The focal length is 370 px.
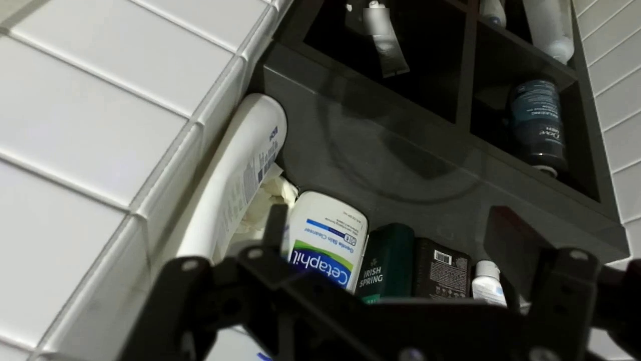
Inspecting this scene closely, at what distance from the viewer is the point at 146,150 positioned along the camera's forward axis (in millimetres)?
221

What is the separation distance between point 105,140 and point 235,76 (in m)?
0.10

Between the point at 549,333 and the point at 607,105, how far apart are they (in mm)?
590

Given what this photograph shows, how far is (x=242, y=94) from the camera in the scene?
33.3 cm

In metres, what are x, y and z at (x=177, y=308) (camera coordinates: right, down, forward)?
(-0.035, 0.031, 0.090)

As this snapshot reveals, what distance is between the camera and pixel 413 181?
393 mm

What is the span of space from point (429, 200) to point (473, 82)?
0.30 metres

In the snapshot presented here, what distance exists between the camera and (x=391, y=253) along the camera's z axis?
0.45 meters

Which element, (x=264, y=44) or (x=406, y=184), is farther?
(x=406, y=184)

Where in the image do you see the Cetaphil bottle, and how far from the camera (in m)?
(328, 235), 0.426 m

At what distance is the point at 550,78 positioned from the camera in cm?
57.1

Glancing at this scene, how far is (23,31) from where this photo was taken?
0.22m

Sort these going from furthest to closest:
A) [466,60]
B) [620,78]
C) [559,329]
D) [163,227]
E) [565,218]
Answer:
[620,78], [466,60], [565,218], [163,227], [559,329]

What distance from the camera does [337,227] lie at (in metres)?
0.43

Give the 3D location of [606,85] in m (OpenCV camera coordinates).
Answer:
(0.418, -0.139, 0.539)

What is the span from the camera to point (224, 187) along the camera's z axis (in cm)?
29.0

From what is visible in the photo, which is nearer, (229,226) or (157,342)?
(157,342)

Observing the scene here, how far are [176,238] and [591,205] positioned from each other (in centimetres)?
42.6

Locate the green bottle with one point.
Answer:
(387,263)
